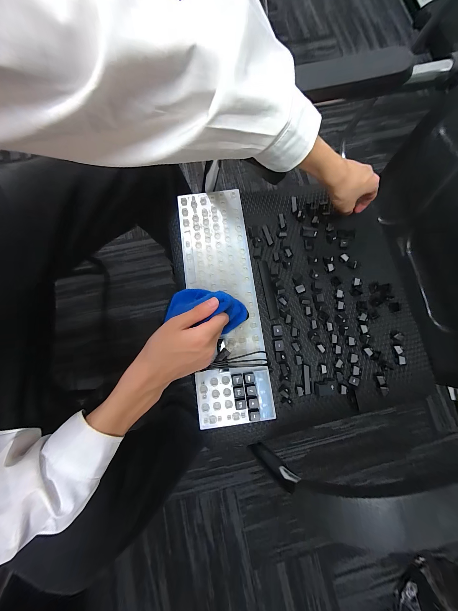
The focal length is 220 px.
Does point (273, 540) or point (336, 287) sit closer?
point (336, 287)

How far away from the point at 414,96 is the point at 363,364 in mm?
1290

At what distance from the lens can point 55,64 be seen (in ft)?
0.46

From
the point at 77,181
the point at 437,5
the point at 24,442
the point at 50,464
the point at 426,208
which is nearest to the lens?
the point at 50,464

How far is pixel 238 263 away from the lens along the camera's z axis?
1.342 feet

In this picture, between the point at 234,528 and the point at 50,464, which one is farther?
the point at 234,528

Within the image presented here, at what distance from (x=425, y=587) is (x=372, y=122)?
6.111 feet

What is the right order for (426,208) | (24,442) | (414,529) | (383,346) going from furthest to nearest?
(426,208) > (383,346) > (24,442) > (414,529)

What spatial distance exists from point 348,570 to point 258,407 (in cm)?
87.0

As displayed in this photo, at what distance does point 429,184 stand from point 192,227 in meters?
0.92

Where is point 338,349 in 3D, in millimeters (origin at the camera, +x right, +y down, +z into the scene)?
(195, 78, 391)

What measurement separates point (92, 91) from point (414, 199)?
1.09 metres

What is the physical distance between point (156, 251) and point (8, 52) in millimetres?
818

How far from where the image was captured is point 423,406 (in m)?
0.82

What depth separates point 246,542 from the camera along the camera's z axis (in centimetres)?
72.5

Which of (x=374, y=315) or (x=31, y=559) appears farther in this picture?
(x=374, y=315)

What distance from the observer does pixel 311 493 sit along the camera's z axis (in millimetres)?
222

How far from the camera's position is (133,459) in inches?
13.98

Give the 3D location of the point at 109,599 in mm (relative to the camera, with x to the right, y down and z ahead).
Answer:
(-342, 845, 631)

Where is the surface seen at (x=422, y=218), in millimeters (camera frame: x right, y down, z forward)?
(756, -339, 856)

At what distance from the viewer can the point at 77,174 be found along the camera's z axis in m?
0.37

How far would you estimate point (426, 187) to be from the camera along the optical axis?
2.628 feet

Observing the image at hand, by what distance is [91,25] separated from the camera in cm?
13.5
